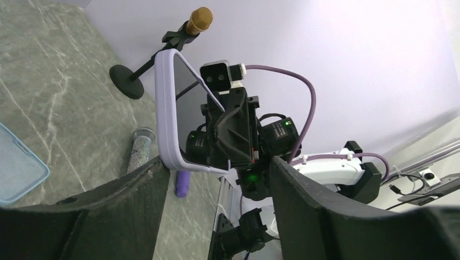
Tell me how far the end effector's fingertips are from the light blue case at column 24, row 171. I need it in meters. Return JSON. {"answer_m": 0.328}
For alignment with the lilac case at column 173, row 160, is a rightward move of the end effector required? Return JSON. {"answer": false}
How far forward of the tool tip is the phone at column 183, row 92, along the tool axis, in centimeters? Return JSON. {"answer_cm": 3.2}
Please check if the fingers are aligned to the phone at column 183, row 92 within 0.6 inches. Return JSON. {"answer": false}
